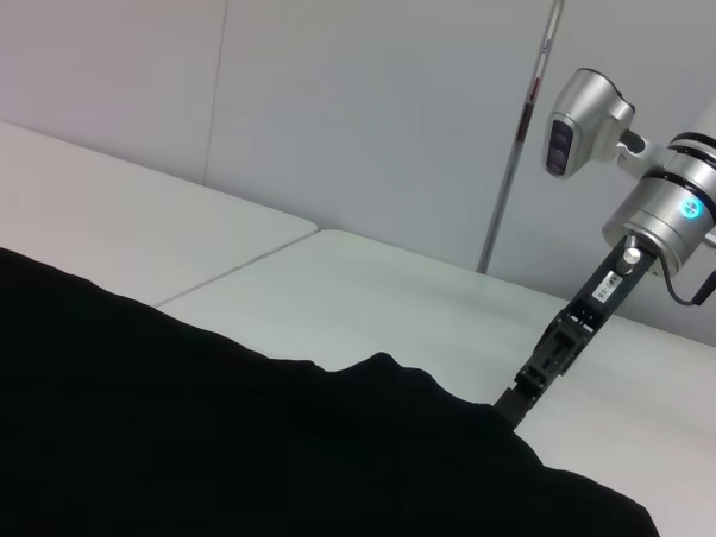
**Question:** Pick the farther one: the point at (438,411) or the thin vertical pole @ (519,138).
**Answer:** It's the thin vertical pole @ (519,138).

**Question:** need distance the thin vertical pole @ (519,138) to the point at (45,406)
**Answer:** Roughly 58.0 centimeters in a straight line.

**Question:** depth from camera for the black shirt @ (221,447)
**Answer:** Depth: 41.2 centimeters.

**Question:** Which of the point at (645,346) and the point at (82,146) is at the front, depth-wise?
**Answer:** The point at (645,346) is closer to the camera.

**Question:** What is the distance between the camera and the point at (45,406)?
**Answer:** Close to 42.3 centimeters.

**Question:** Quick one: the point at (667,88) nearer the lens than the point at (651,466)? (yes/no)
**Answer:** no

**Question:** Find the depth of the point at (208,392).
**Answer:** Close to 46.5 centimeters.

**Question:** The point at (82,146) is how far from the black shirt @ (221,447)?
**Answer:** Roughly 72.3 centimeters in a straight line.

